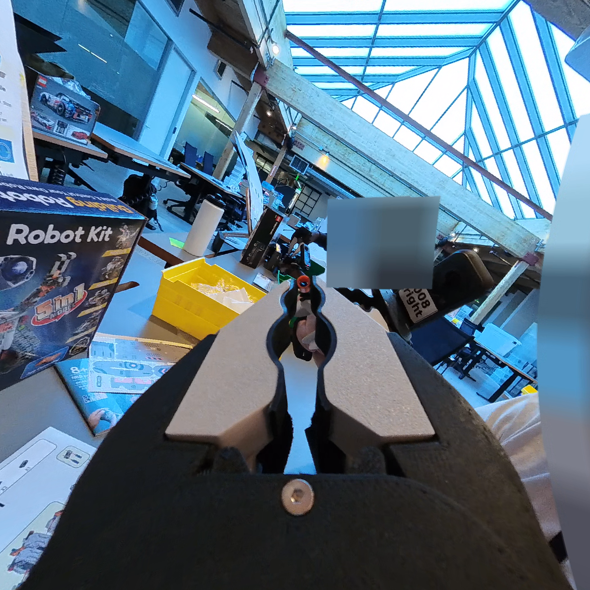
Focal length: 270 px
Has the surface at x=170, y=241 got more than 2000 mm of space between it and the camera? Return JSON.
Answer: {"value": false}
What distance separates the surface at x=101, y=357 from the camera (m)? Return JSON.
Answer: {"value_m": 0.417}
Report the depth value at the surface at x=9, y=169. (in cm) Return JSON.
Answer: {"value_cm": 34.7}
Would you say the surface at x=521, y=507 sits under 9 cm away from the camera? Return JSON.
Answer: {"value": true}
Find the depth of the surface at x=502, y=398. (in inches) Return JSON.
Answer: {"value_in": 181.5}
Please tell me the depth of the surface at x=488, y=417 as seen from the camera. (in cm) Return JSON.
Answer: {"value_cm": 37.4}
